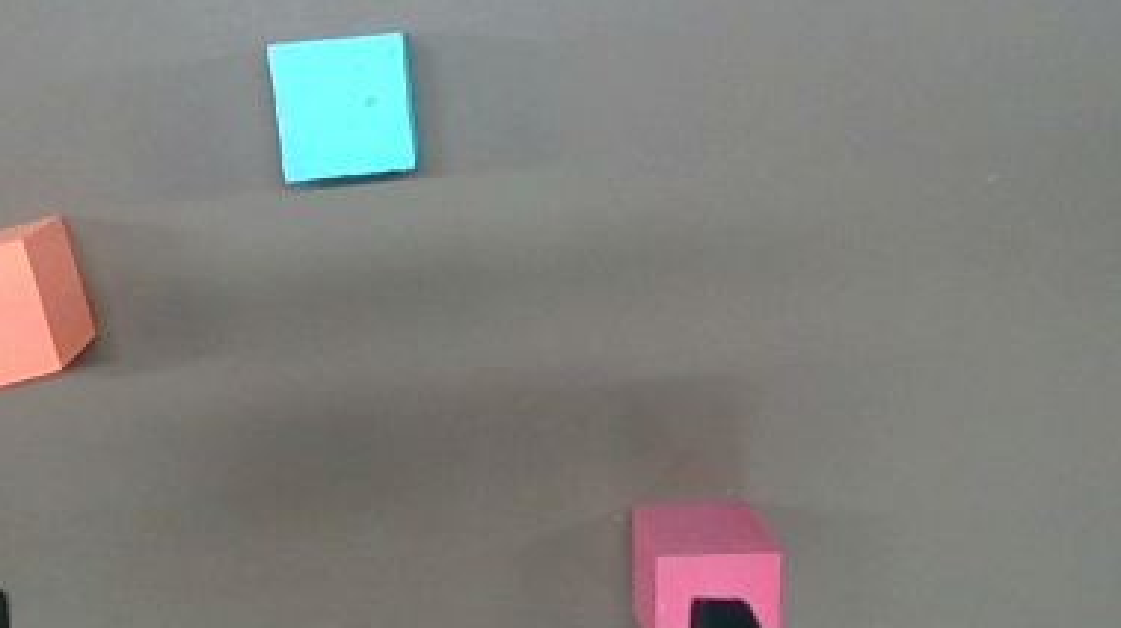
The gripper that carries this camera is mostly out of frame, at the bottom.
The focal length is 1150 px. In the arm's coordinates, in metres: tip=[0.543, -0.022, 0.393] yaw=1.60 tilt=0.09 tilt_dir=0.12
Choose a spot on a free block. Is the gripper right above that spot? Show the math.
Free block: at (692, 549)
Spot straight below the gripper: (399, 176)
Gap right in the picture ≈ 0.134 m
Gap up in the picture ≈ -0.172 m
Picture right, in the arm's axes = (cos(yaw), sin(yaw)) = (cos(1.60), sin(1.60)) = (-0.029, 1.000)
Picture up, in the arm's axes = (-sin(yaw), cos(yaw)) = (-1.000, -0.029)
Move = gap right × picture right + gap up × picture up = 0.134 × (-0.029, 1.000) + (-0.172) × (-1.000, -0.029) = (0.168, 0.139) m
New position = tip + move = (0.543, -0.022) + (0.168, 0.139) = (0.711, 0.117) m
Length of the move = √(0.168² + 0.139²) = 0.218 m
Lined up (within 0.02 m)? 0.218 ≥ 0.02, so no
